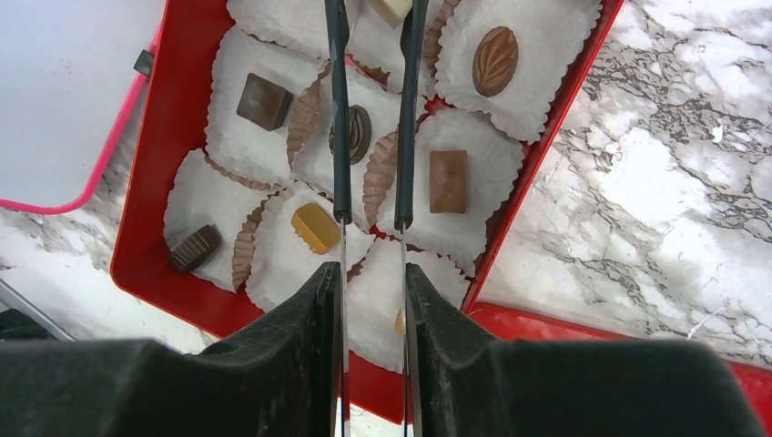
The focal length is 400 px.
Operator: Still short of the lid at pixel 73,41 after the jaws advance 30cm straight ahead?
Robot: No
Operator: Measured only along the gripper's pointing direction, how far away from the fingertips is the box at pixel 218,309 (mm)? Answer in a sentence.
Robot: The axial distance from the jaws to the box at pixel 218,309 is 35mm.
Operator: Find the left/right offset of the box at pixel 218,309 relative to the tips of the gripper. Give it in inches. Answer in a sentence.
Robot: The lateral move that lines the hand up with the box at pixel 218,309 is 4.0in left.
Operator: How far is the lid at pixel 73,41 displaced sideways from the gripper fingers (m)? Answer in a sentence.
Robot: The off-center distance of the lid at pixel 73,41 from the gripper centerline is 0.171m left.
